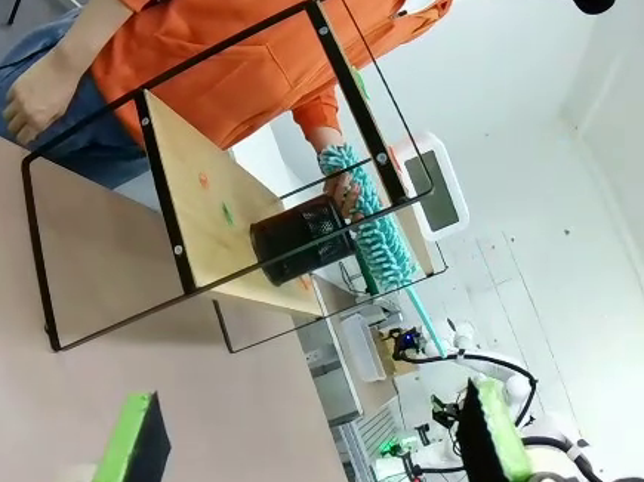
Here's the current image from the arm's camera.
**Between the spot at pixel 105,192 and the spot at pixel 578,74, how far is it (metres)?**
roughly 3.06 meters

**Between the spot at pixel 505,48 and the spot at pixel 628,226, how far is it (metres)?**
roughly 1.61 meters

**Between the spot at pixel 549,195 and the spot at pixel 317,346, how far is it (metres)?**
roughly 2.28 meters

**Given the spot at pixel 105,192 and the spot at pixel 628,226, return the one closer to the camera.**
The spot at pixel 105,192 is in front.

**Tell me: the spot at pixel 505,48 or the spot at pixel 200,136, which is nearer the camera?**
The spot at pixel 200,136, it seems.

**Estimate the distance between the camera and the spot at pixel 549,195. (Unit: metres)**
I'd say 3.43 meters.

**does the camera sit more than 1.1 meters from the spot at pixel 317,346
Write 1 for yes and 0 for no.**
1

